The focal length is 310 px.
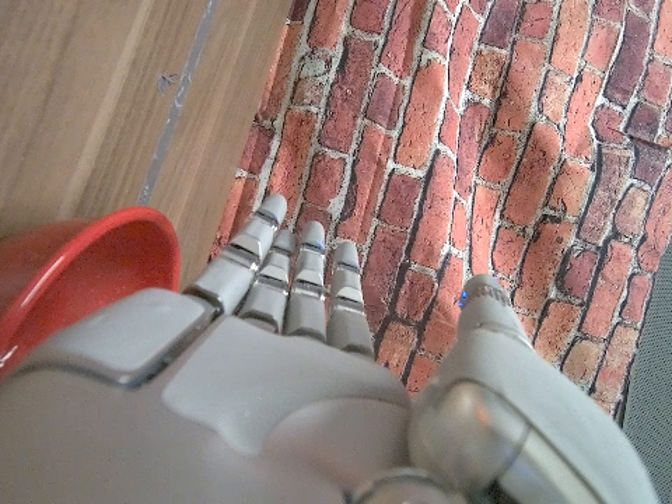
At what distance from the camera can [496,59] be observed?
626 millimetres

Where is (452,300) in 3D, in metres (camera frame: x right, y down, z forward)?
(0.208, 0.080, 0.553)

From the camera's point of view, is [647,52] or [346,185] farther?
[647,52]

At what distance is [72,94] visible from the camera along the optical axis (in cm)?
16.6

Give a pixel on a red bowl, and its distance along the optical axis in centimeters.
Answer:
[16, 315], 10.4 centimeters

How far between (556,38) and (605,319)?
52.4cm

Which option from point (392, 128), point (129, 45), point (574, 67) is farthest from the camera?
point (574, 67)

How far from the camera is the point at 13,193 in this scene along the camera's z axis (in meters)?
0.148

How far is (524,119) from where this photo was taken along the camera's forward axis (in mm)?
604

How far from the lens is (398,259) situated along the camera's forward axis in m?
0.549

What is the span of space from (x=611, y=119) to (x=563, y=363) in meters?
0.465

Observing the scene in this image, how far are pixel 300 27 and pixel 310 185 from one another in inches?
10.39

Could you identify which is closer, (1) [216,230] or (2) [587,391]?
(1) [216,230]

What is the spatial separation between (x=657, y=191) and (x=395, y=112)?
52.7 centimetres

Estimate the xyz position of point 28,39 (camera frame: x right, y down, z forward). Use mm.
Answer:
(-133, -84, 137)

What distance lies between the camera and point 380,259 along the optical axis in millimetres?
550

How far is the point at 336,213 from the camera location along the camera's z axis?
549mm

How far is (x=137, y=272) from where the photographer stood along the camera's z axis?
21.8 cm
